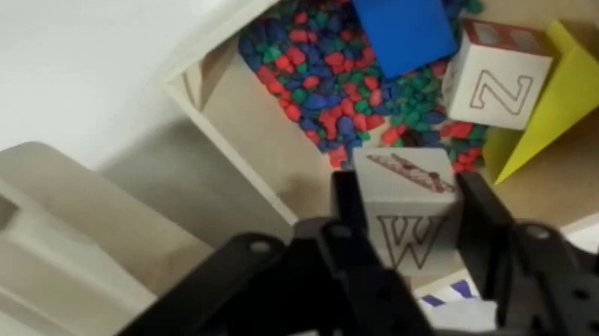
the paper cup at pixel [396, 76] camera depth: Can't see any paper cup.
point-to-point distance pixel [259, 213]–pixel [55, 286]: 0.115m.
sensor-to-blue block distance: 0.198m.
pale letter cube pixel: [411, 239]
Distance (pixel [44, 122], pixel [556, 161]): 0.235m.
